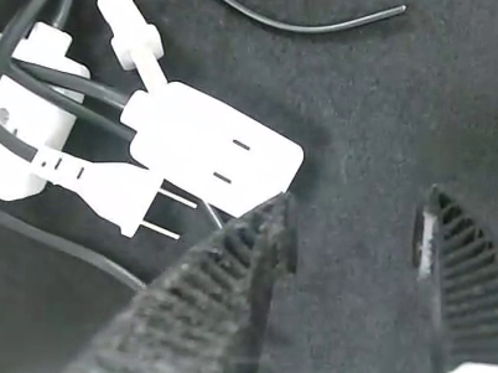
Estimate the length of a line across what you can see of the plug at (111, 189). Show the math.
Physical size ≈ 1.9 cm
Endpoints: (95, 213), (129, 164)
Apparent size = √((129 - 95)² + (213 - 164)²) = 60 px
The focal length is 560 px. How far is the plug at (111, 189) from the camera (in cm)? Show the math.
Distance from the camera = focal length · physical size / apparent size = 560 · 1.9 / 60 = 17.7 cm
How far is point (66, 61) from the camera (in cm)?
18.3
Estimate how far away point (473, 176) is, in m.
0.20
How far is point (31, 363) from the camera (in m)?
0.20
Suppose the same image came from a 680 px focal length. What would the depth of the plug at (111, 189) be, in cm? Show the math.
Distance from the camera = focal length · physical size / apparent size = 680 · 1.9 / 60 = 21.5 cm
